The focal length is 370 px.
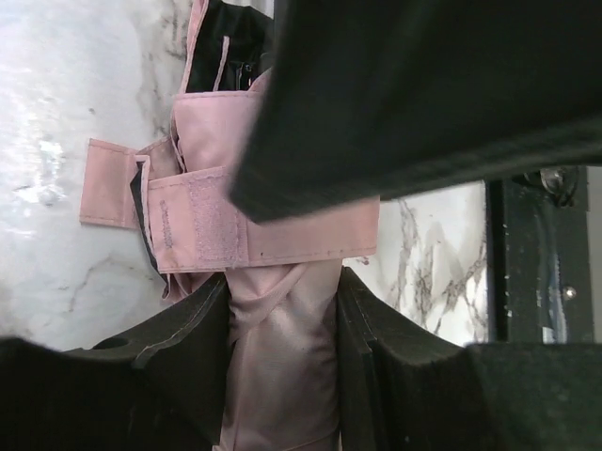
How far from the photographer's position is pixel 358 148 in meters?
0.063

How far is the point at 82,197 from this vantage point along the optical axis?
125 mm

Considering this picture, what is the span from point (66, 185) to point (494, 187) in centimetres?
25.5

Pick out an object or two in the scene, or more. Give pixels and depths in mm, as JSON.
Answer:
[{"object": "pale pink umbrella", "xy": [283, 377], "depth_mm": 113}]

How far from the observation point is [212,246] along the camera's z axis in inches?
4.20

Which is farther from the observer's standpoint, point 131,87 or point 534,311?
point 534,311

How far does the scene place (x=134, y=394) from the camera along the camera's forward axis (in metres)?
0.056

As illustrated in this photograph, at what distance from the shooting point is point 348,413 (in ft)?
0.354

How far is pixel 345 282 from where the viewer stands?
0.122m

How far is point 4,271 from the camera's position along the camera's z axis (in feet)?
0.372

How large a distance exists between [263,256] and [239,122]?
0.038m

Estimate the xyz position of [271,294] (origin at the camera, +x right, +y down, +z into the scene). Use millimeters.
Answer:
(-9, 19, 108)

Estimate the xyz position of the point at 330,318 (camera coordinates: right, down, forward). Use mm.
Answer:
(9, 28, 116)

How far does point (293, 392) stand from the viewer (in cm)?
11.3

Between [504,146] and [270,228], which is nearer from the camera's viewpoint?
[504,146]

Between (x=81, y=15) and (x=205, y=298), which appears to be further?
(x=81, y=15)

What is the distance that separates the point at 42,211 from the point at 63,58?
0.174ft

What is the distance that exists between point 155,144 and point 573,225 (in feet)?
1.092
